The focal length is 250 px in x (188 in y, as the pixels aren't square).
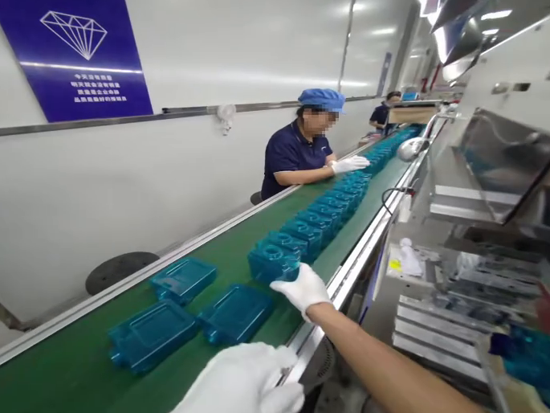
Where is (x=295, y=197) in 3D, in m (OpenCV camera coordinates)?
(0.086, -0.052, 1.110)

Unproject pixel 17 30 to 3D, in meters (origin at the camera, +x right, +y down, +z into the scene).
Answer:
(-0.878, -0.796, 0.714)

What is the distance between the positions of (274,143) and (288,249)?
33.52 inches

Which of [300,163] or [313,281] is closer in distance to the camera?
[313,281]

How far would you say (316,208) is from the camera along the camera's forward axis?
75.2cm

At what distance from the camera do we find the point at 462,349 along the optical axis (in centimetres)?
41.3

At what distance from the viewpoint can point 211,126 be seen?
71.83 inches

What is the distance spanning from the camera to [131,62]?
1.05 metres

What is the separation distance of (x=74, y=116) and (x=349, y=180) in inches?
48.68

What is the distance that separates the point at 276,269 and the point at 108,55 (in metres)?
1.36

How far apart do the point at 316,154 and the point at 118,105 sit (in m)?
1.06

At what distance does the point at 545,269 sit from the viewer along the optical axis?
0.33m

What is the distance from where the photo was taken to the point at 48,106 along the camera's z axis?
2.940 ft

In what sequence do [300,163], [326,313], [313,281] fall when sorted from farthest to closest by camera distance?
[300,163], [313,281], [326,313]

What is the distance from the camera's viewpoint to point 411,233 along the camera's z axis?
0.75 meters

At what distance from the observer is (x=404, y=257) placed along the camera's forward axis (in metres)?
0.62

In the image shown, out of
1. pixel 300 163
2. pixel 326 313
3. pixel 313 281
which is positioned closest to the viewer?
pixel 326 313

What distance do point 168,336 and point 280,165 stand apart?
38.89 inches

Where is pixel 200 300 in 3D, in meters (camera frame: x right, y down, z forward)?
(-0.154, 0.255, 0.514)

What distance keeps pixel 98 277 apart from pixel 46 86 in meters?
1.14

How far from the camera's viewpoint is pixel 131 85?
1.10 metres

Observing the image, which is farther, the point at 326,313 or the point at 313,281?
the point at 313,281
